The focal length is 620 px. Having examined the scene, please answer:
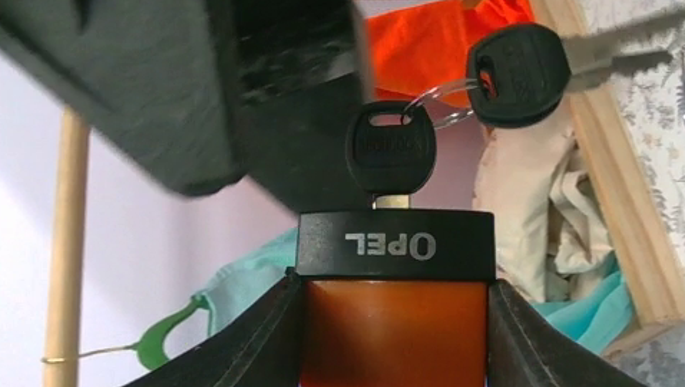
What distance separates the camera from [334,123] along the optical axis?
17.8cm

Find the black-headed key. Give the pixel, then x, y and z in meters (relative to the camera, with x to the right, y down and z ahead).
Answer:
[389,155], at (0.011, -0.009, 0.149)

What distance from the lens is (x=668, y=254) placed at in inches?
21.13

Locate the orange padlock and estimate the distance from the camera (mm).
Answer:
(394, 349), 130 mm

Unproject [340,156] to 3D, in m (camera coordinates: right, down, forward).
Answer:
(0.000, -0.010, 0.175)

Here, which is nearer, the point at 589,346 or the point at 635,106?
the point at 589,346

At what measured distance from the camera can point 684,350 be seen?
53.3 cm

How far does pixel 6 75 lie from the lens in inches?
35.87

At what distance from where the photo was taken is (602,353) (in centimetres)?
51.1

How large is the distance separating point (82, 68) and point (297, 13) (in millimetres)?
103

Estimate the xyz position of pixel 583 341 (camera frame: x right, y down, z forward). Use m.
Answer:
(0.193, 0.118, 0.471)

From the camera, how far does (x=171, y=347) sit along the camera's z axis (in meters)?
0.623

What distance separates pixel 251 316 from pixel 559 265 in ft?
1.792

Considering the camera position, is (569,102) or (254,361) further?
(569,102)

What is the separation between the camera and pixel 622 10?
1.951 ft

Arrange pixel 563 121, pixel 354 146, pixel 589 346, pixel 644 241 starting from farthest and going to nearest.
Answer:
pixel 563 121
pixel 644 241
pixel 589 346
pixel 354 146

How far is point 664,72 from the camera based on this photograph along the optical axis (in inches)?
21.26

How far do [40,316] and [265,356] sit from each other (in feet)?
2.555

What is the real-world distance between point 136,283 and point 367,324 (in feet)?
2.323
